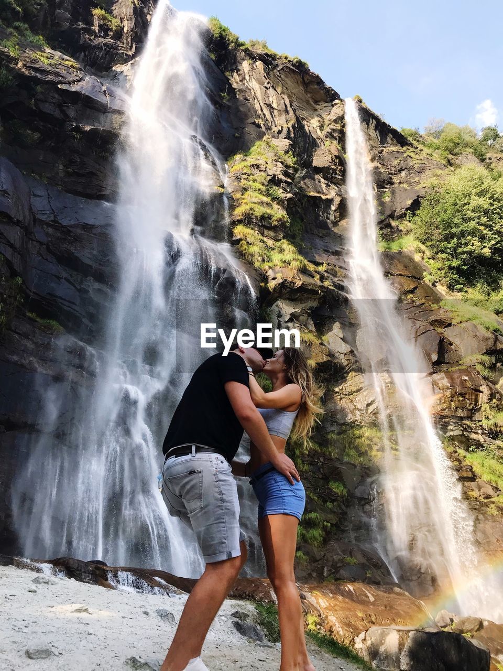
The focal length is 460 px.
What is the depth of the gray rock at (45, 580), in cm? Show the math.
Endpoints: (31, 580), (56, 581)
Physical span ≈ 25.0 cm
Span in pixels = √((56 − 31)² + (581 − 580)²) = 25 px
Distance = focal length × physical span ÷ span in pixels = 460 × 25.0 ÷ 25 = 460.0 cm
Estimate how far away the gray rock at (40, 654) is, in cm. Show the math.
Endpoints: (25, 654), (52, 651)
Physical span ≈ 14.9 cm
Span in pixels = √((52 − 25)² + (654 − 651)²) = 27 px
Distance = focal length × physical span ÷ span in pixels = 460 × 14.9 ÷ 27 = 253.9 cm
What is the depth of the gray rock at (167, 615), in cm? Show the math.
Endpoints: (155, 610), (175, 621)
Physical span ≈ 20.4 cm
Span in pixels = √((175 − 155)² + (621 − 610)²) = 23 px
Distance = focal length × physical span ÷ span in pixels = 460 × 20.4 ÷ 23 = 408.0 cm
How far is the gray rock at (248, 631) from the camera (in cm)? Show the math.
Endpoints: (232, 622), (265, 638)
Physical span ≈ 35.1 cm
Span in pixels = √((265 − 232)² + (638 − 622)²) = 37 px
Distance = focal length × physical span ÷ span in pixels = 460 × 35.1 ÷ 37 = 436.4 cm
